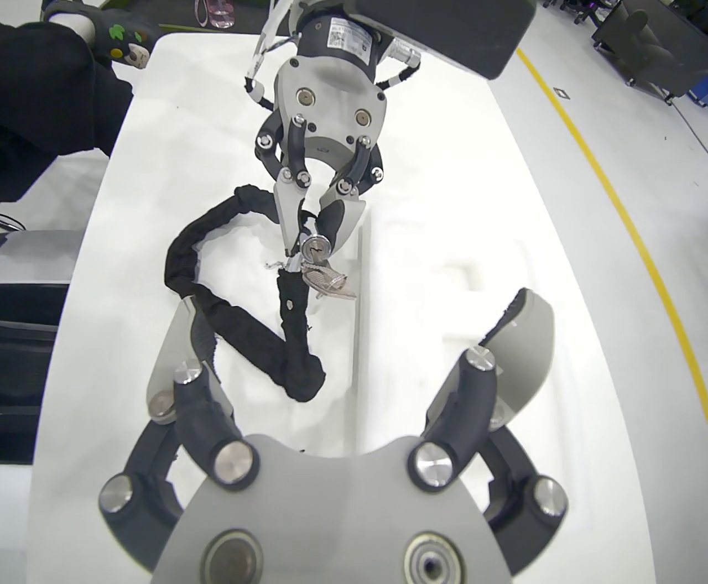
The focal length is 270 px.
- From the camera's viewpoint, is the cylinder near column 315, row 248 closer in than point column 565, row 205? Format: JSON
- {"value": true}
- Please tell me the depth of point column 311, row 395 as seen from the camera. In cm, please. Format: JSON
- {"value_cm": 24.1}
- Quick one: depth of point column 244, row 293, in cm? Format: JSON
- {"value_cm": 27.5}
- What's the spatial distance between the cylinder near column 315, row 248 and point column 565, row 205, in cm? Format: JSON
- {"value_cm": 166.3}
